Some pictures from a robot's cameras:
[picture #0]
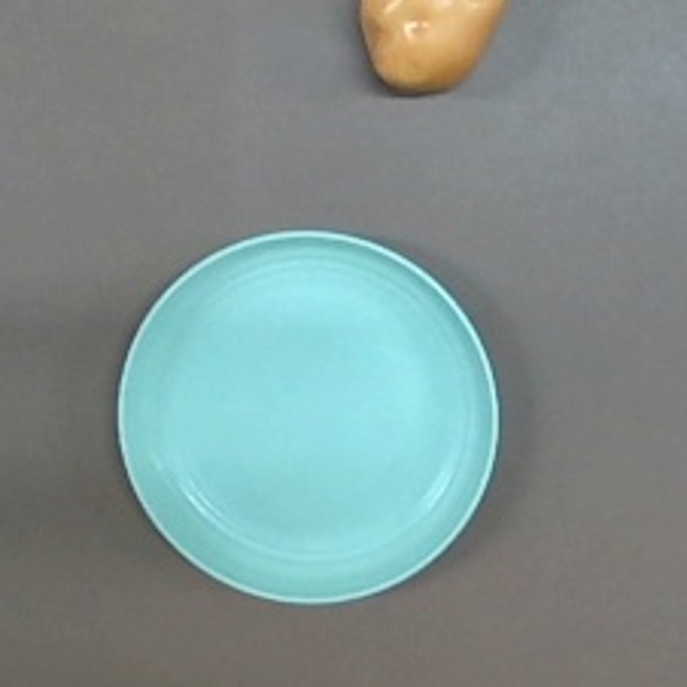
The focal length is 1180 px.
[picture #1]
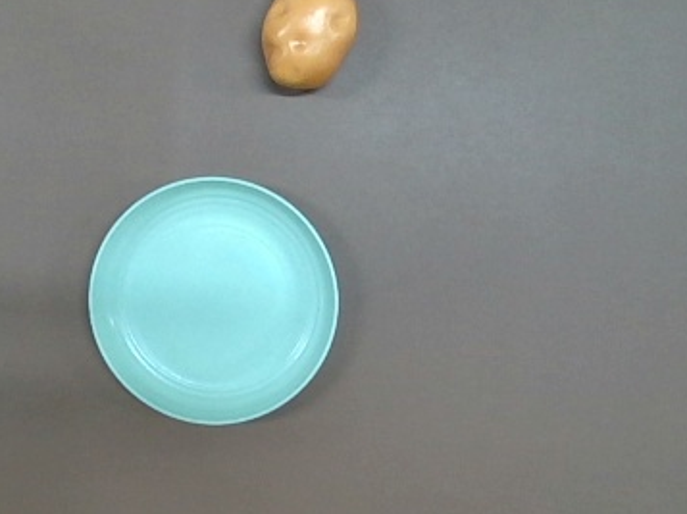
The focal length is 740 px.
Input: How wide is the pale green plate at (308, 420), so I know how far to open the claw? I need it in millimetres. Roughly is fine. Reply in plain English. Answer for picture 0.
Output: The real-world width of the pale green plate at (308, 420) is close to 197 millimeters.
